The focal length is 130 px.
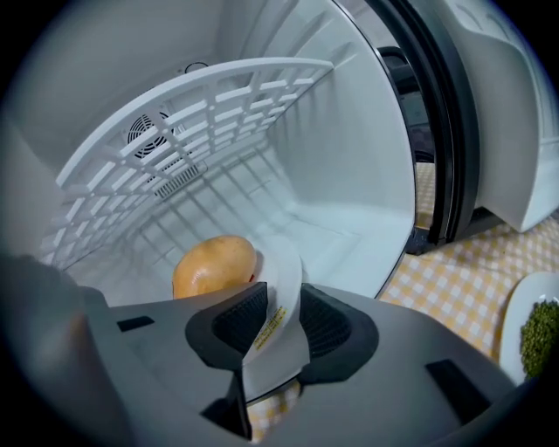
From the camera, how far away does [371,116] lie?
8.4 cm

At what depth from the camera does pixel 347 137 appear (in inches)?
4.59

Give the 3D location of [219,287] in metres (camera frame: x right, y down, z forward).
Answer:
(-0.058, 0.063, 0.111)

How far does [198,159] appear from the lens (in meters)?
0.160

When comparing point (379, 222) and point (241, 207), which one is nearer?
point (379, 222)

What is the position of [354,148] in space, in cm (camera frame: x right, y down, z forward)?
(7.8, -7.6, 11.9)

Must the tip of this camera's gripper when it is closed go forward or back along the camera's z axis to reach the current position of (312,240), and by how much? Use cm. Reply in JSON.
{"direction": "forward", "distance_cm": 6.4}

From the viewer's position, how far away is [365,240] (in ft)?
0.407

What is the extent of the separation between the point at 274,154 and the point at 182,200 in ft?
0.600

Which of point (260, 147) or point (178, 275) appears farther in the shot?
point (260, 147)

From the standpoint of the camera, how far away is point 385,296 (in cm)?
11.2

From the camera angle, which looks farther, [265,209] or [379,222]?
[265,209]

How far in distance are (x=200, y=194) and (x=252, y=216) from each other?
101 mm

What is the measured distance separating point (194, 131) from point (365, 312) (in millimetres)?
175

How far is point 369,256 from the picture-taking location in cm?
10.9

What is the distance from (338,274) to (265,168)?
0.213 meters

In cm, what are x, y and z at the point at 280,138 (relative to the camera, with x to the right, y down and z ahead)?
(0.0, -13.5, 19.6)

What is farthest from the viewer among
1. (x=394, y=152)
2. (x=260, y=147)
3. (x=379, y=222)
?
(x=260, y=147)

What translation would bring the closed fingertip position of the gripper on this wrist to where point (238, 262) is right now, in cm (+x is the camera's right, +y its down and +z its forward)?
(-3.3, -1.4, 1.2)

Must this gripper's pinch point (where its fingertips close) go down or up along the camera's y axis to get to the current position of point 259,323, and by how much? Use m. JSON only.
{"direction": "down", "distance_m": 0.031}

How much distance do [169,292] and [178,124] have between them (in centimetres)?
27.2

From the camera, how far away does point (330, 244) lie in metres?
0.148

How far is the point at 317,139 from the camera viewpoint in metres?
0.147

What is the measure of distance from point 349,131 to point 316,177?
8.9 cm

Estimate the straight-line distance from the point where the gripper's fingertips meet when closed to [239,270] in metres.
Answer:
0.034

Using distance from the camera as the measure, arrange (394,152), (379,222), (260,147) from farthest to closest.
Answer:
1. (260,147)
2. (379,222)
3. (394,152)

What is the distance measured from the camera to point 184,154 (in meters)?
0.113
